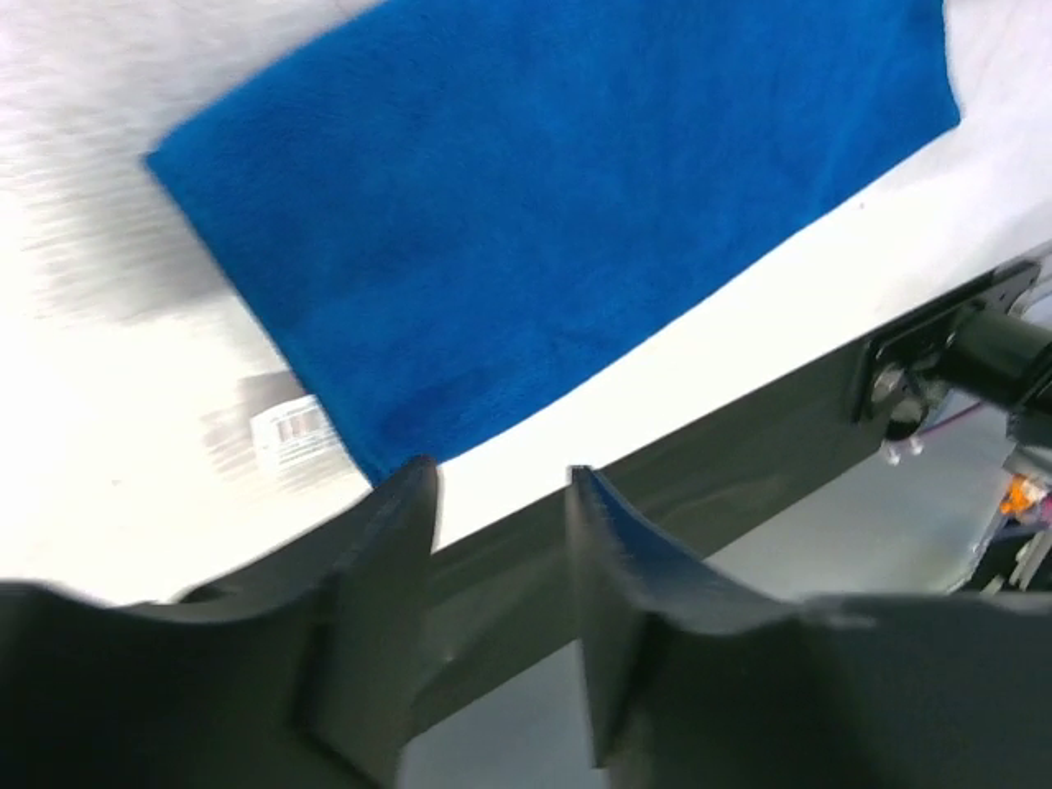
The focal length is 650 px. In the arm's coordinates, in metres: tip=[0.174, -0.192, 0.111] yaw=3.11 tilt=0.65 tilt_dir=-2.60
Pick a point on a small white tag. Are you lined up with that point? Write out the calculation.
Small white tag: at (293, 431)
Where the gripper would land if lowered straight down: (370, 336)
Gap right in the picture ≈ -0.029 m
Gap up in the picture ≈ -0.036 m
Picture right, in the arm's axes = (cos(yaw), sin(yaw)) = (cos(3.11), sin(3.11)) = (-1.000, 0.032)
Picture up, in the arm's axes = (-sin(yaw), cos(yaw)) = (-0.032, -1.000)
Move = gap right · picture right + gap up · picture up = -0.029 · (-1.000, 0.032) + (-0.036) · (-0.032, -1.000) = (0.030, 0.035) m
Target = tip + move = (0.174, -0.192) + (0.030, 0.035) = (0.204, -0.157) m
Distance to move = √(0.030² + 0.035²) = 0.046 m
Lined up (within 0.02 m)? 0.046 ≥ 0.02, so no
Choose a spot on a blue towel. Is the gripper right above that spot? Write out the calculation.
Blue towel: at (462, 198)
Where the gripper would land if lowered straight down: (370, 336)
Gap right in the picture ≈ 0.035 m
Gap up in the picture ≈ 0.040 m
Picture right, in the arm's axes = (cos(yaw), sin(yaw)) = (cos(3.11), sin(3.11)) = (-1.000, 0.032)
Picture up, in the arm's axes = (-sin(yaw), cos(yaw)) = (-0.032, -1.000)
Move = gap right · picture right + gap up · picture up = 0.035 · (-1.000, 0.032) + 0.040 · (-0.032, -1.000) = (-0.036, -0.039) m
Target = tip + move = (0.174, -0.192) + (-0.036, -0.039) = (0.138, -0.231) m
Distance to move = √((-0.036)² + (-0.039)²) = 0.053 m
Lined up (within 0.02 m)? 0.053 ≥ 0.02, so no
